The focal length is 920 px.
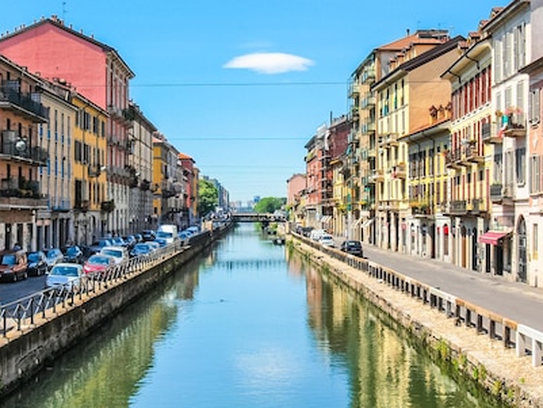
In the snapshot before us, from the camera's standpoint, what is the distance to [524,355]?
71.8 feet

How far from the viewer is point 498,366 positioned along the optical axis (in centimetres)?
2061

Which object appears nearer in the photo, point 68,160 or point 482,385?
point 482,385

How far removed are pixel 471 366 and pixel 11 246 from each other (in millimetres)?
39267

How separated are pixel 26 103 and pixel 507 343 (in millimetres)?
40595

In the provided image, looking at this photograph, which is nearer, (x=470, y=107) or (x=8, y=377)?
(x=8, y=377)

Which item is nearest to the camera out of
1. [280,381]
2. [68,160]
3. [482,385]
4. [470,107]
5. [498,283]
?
[482,385]

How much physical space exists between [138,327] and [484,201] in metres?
21.0

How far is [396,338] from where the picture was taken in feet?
107

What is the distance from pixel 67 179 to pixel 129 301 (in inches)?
1202

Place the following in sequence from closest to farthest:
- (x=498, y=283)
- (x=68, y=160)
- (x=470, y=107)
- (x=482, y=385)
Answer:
(x=482, y=385) → (x=498, y=283) → (x=470, y=107) → (x=68, y=160)

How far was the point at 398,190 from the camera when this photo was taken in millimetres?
76004

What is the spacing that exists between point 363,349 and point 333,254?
128 ft

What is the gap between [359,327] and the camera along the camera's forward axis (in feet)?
121

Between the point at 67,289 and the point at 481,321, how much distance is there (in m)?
13.9

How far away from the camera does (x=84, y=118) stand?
77.1m

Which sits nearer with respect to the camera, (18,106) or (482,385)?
(482,385)

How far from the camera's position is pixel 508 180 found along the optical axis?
44.1 metres

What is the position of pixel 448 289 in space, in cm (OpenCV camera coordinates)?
(757, 364, 3907)

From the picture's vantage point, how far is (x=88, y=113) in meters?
78.3

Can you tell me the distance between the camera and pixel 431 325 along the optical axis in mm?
28853

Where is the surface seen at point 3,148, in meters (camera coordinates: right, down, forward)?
(-15.68, -3.25, 53.70)

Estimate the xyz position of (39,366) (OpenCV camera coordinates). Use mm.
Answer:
(-6260, 4392, 24908)
